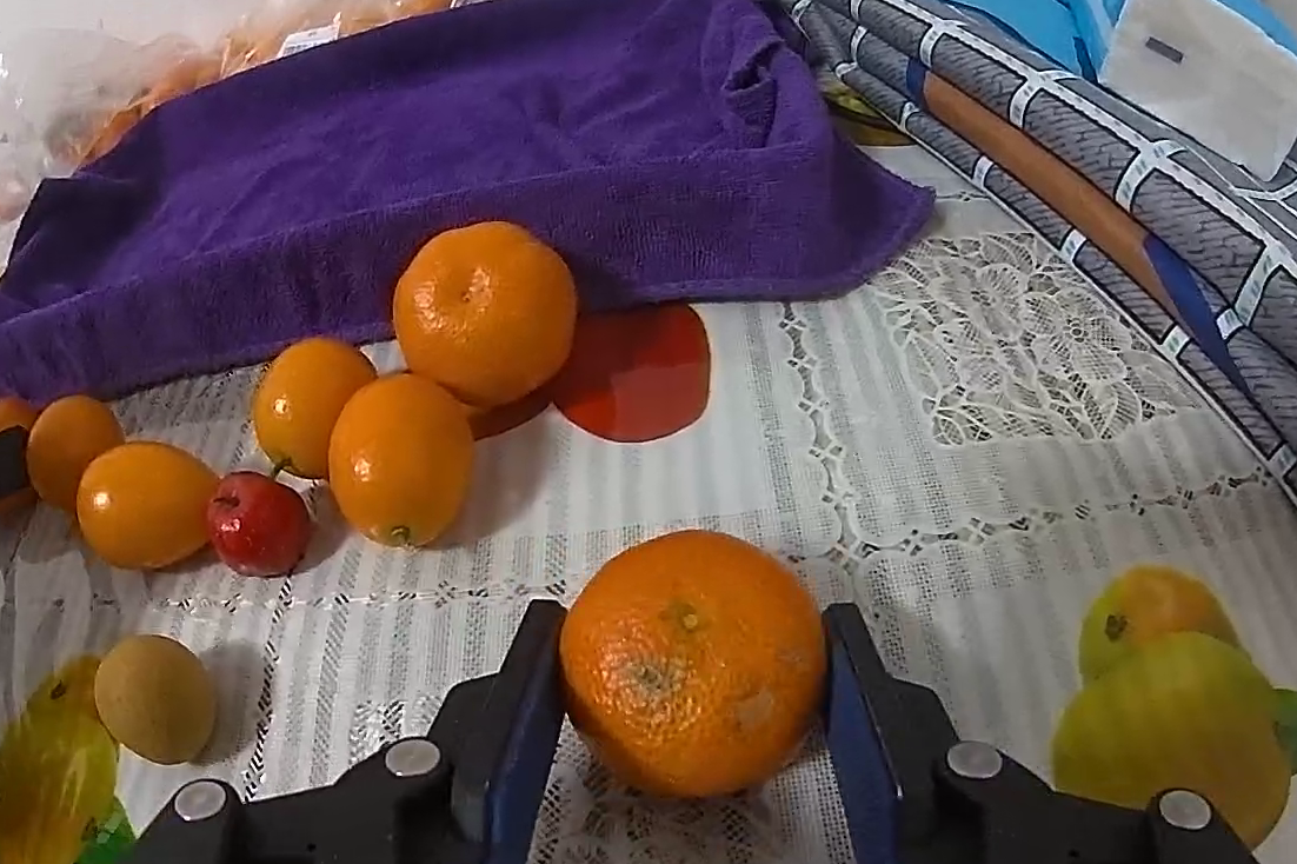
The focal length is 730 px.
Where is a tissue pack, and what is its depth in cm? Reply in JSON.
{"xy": [1192, 33], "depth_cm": 18.1}
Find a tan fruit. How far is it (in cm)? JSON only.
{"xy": [153, 698], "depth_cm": 10.7}
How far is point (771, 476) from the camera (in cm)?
15.3
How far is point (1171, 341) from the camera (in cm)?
15.9
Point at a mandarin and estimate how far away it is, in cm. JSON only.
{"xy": [694, 659], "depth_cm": 9.4}
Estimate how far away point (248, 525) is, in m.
0.13
